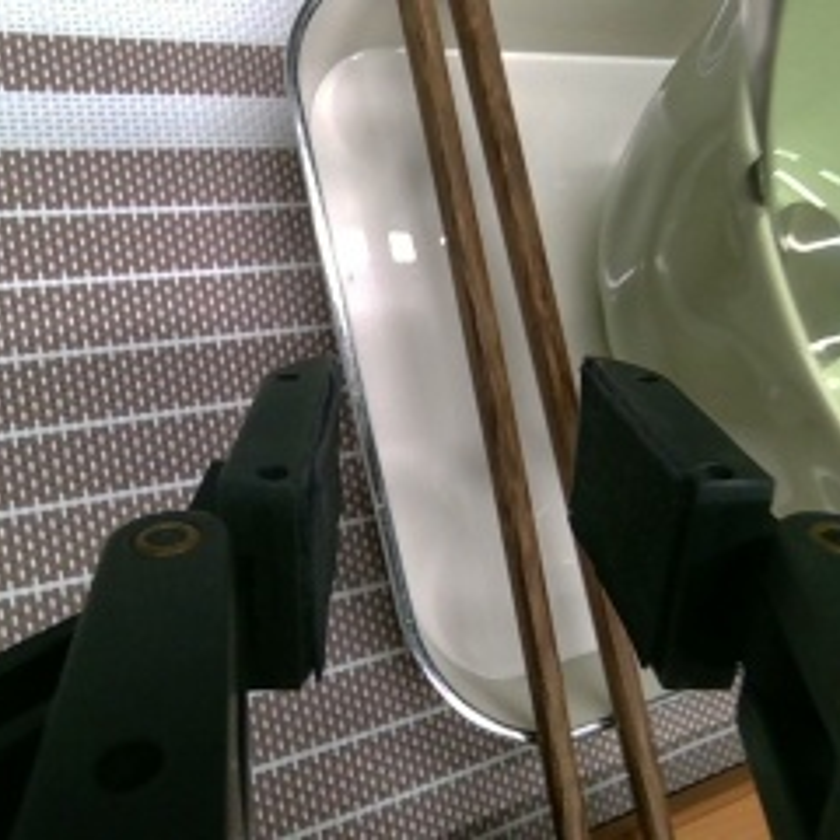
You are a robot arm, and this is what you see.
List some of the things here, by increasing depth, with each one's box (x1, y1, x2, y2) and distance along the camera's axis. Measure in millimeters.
- brown wooden chopstick: [399, 0, 588, 836]; 140 mm
- brown wooden chopstick: [448, 0, 672, 840]; 143 mm
- white enamel tray: [290, 0, 710, 735]; 180 mm

